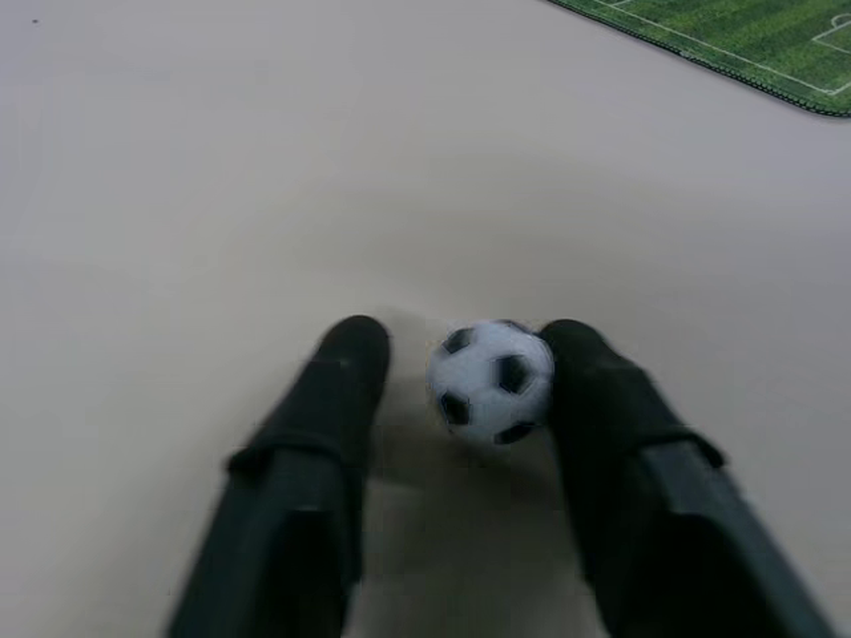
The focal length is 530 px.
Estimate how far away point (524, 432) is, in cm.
8.9
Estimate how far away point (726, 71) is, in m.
0.196
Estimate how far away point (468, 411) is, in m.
0.091
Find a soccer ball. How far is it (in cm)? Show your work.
Location: (492, 368)
Endpoints: (428, 383), (551, 383)
Size in pixels = 551 - 428 = 123 px
Actual size: about 2.2 cm
Depth = focal length * actual size / size in pixels = 530 * 2.2 / 123 = 9.5 cm
